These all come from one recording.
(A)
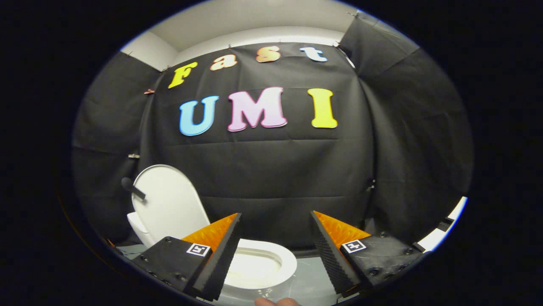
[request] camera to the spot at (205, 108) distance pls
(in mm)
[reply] 877 millimeters
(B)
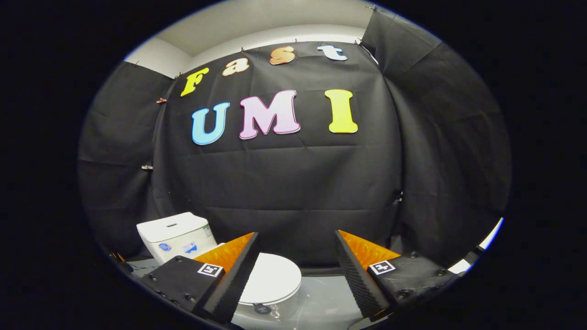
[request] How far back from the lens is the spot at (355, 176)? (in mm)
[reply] 749 millimeters
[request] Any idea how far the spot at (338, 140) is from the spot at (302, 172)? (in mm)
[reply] 274 millimeters
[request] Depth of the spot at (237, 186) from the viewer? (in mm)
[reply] 854 millimeters
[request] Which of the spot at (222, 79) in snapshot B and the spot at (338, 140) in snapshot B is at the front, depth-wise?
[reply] The spot at (338, 140) in snapshot B
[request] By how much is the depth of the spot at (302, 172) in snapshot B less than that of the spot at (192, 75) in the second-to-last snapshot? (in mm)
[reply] 129 millimeters
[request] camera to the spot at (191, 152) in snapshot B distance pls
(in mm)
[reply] 911 millimeters
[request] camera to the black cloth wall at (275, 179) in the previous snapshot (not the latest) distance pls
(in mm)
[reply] 797 millimeters
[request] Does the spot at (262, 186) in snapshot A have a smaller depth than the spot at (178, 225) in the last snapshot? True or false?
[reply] False
